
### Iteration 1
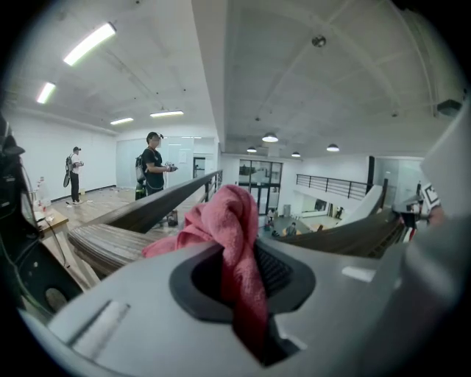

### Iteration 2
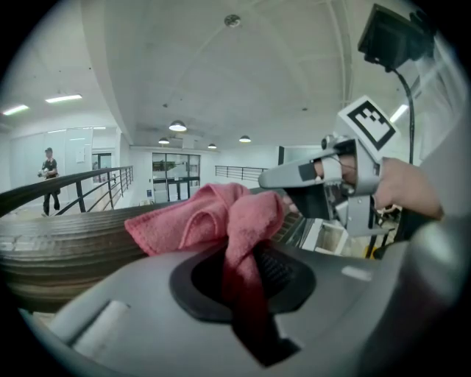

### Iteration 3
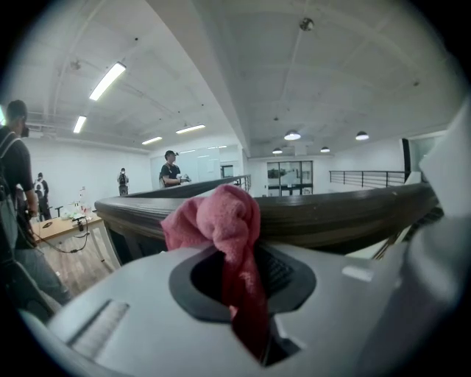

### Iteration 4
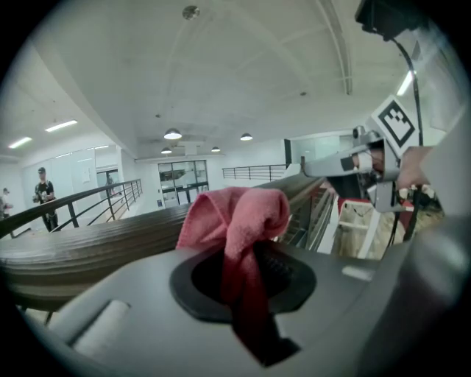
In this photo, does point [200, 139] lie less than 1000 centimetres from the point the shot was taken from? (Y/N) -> Y.
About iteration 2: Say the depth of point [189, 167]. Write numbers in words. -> Seven hundred sixty-nine centimetres.
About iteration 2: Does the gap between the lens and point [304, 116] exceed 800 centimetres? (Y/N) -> N.
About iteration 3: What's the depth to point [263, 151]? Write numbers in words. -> Seven hundred twelve centimetres.
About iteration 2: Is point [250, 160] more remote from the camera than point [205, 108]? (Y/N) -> Y.
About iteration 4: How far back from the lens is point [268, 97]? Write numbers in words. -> Three hundred forty-six centimetres.
